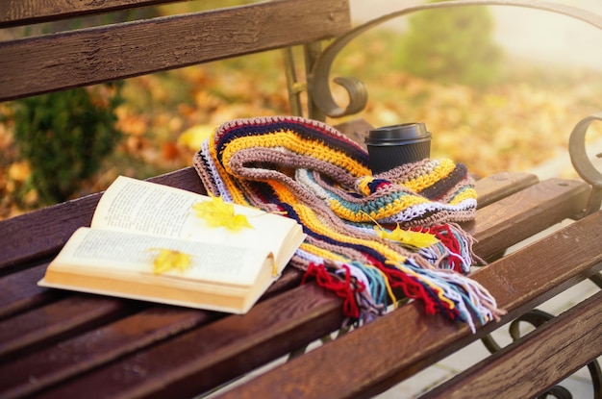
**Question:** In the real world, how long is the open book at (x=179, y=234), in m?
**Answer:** 0.26 m.

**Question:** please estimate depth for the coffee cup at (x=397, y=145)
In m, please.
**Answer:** 1.50 m.

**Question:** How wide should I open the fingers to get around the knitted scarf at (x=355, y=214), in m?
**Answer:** 0.21 m.

